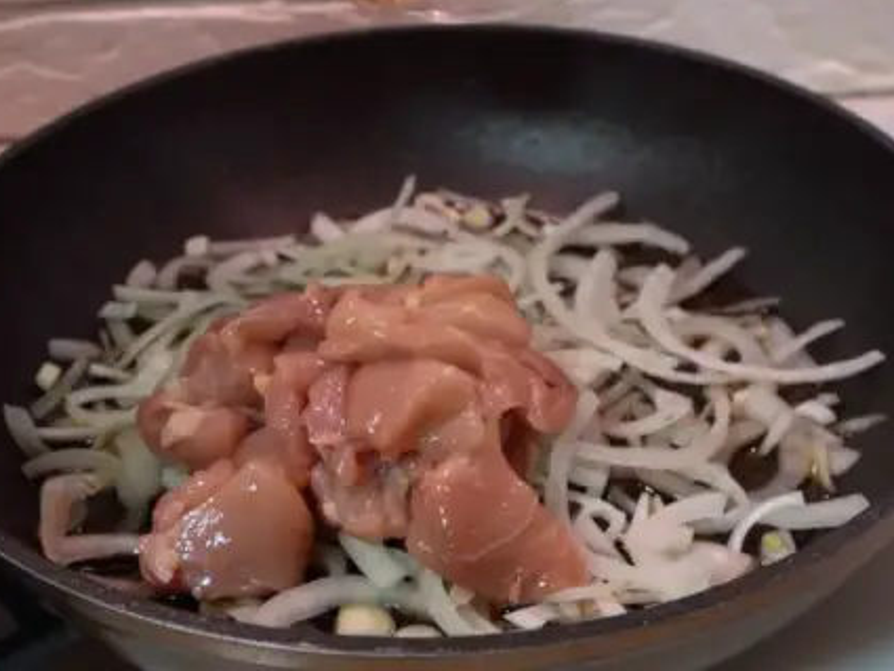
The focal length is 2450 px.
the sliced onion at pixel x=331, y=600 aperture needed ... 8 mm
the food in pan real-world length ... 225 mm
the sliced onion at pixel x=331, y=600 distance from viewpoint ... 607 mm
